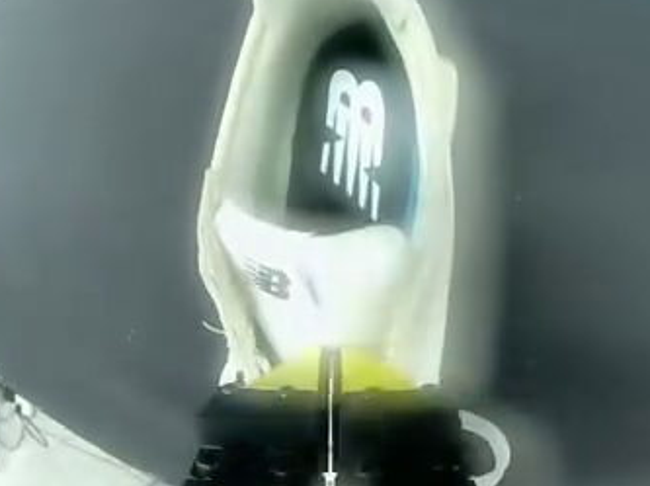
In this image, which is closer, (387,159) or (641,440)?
(387,159)

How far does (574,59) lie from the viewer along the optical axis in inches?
7.04

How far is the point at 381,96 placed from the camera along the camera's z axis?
141 millimetres

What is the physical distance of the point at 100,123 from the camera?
0.242 meters

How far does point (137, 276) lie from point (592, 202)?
266mm

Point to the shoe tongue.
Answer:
[287, 280]

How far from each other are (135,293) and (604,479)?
1.055ft

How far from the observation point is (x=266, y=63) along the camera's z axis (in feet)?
0.421

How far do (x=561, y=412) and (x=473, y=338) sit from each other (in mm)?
74

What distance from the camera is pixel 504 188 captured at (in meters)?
0.193

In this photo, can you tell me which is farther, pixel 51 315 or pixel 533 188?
pixel 51 315

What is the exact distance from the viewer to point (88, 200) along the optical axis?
246 mm

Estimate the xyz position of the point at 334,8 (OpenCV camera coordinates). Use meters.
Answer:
(0.003, -0.075, 0.117)

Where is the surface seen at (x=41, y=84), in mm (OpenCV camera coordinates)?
(-229, -119, 256)

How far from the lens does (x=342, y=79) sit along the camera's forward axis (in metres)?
0.143

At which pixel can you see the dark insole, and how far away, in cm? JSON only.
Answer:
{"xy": [350, 123], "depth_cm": 14.8}

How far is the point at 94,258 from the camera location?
0.812 feet

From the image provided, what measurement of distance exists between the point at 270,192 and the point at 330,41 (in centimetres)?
5.9

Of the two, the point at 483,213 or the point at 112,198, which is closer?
the point at 483,213
